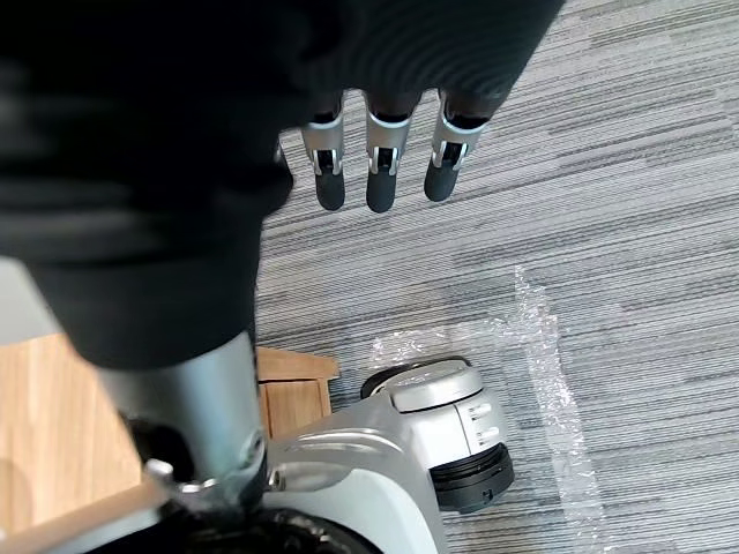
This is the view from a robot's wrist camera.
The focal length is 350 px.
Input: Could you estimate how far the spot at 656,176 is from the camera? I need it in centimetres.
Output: 62.1 centimetres
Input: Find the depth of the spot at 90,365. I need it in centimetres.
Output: 6.3 centimetres
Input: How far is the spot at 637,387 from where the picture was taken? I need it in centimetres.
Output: 58.4 centimetres
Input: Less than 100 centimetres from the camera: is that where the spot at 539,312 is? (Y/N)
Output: Y
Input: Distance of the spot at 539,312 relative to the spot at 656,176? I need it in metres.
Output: 0.323 metres
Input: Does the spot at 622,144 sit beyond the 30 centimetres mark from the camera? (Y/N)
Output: Y
